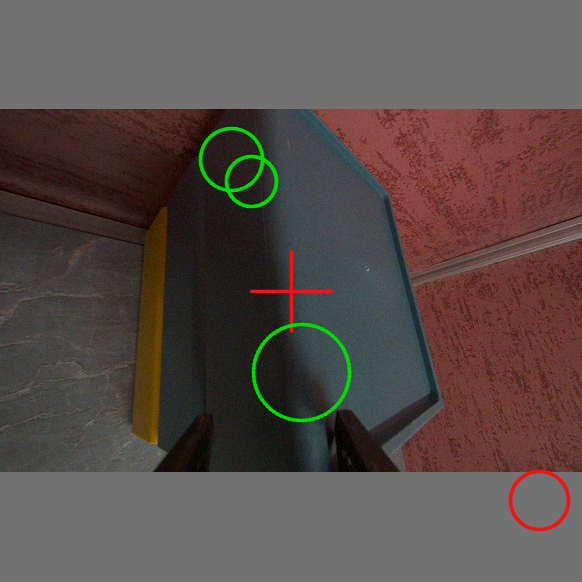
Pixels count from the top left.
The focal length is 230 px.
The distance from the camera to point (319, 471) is 0.077 m.
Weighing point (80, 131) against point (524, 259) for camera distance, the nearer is point (80, 131).
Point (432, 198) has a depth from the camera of 0.345 m.
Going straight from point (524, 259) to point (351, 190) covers 0.621 m.
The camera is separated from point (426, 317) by 0.679 m.
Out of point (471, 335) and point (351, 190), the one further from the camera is point (471, 335).
